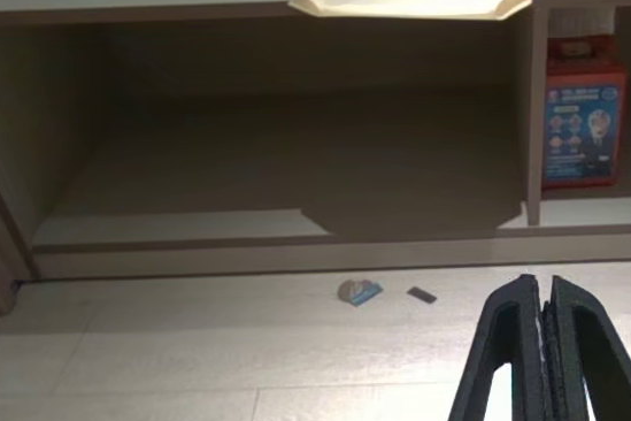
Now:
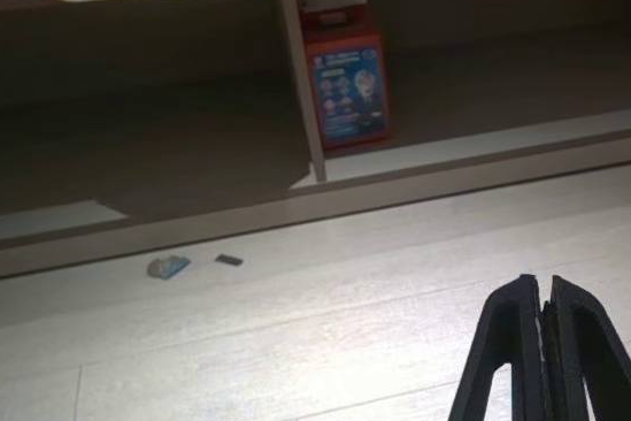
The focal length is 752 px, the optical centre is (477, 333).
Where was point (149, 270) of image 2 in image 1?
[340, 293]
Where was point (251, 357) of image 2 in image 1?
[431, 415]
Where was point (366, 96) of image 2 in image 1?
[596, 137]
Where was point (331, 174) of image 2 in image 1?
[544, 217]
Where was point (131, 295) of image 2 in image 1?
[319, 317]
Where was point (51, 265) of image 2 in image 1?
[247, 270]
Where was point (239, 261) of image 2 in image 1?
[432, 298]
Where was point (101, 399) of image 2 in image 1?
out of view
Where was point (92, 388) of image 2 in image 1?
[267, 418]
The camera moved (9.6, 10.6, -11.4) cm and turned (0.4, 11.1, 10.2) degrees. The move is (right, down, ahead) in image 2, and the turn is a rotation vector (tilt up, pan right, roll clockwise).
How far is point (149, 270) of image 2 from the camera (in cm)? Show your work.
Same point in image 1: (340, 293)
Lens distortion: small
With the camera's turn undone = (340, 293) rotated by (-0.4, -11.1, -10.2) degrees = (178, 336)
Shift in y = 336 − 270 = 66 px
Pixels from centre = 336 − 333 = 3 px
Depth = (focal length × move down − pixels from centre × move ahead) ÷ shift = (752 × 10.6 − 3 × (-11.4)) ÷ 66 = (7971.2 − (-34.2)) ÷ 66 = 8005.4 ÷ 66 = 121.3 cm
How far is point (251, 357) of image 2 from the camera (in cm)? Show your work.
Same point in image 1: (431, 415)
Lens distortion: small
With the camera's turn undone = (431, 415) rotated by (-0.4, -11.1, -10.2) degrees = (298, 443)
Shift in y = 443 − 357 = 86 px
Pixels from centre = 443 − 333 = 110 px
Depth = (focal length × move down − pixels from centre × move ahead) ÷ shift = (752 × 10.6 − 110 × (-11.4)) ÷ 86 = (7971.2 − (-1254)) ÷ 86 = 9225.2 ÷ 86 = 107.3 cm
